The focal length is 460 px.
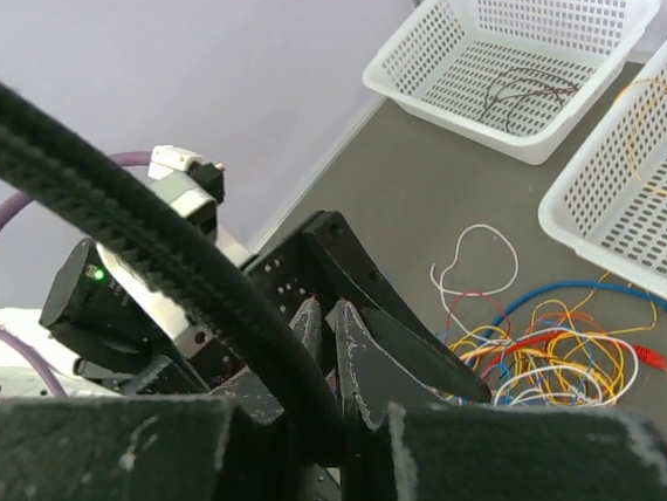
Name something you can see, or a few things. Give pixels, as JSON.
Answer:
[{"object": "black cable", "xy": [144, 240]}]

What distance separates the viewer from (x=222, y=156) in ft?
2.594

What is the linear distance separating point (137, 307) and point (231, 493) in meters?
0.246

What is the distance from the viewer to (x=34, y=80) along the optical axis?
1.908ft

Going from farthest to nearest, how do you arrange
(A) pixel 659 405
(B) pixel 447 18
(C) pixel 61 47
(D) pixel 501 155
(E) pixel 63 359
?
(B) pixel 447 18 → (D) pixel 501 155 → (C) pixel 61 47 → (A) pixel 659 405 → (E) pixel 63 359

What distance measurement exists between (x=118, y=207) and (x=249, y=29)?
75.9 cm

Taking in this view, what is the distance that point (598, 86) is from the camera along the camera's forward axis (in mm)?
530

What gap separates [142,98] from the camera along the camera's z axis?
669mm

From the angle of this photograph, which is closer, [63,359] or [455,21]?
[63,359]

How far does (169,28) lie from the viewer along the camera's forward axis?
647mm

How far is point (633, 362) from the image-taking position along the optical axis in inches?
18.61

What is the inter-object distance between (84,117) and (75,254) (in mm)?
464

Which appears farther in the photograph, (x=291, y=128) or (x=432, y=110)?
(x=291, y=128)

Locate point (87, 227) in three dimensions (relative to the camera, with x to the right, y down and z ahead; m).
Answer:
(-0.026, -0.002, 0.049)

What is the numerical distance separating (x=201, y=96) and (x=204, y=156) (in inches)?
3.85

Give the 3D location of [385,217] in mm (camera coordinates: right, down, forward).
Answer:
(82, -53, 724)

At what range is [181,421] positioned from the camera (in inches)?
1.31

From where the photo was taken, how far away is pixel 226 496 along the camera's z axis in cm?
3.1
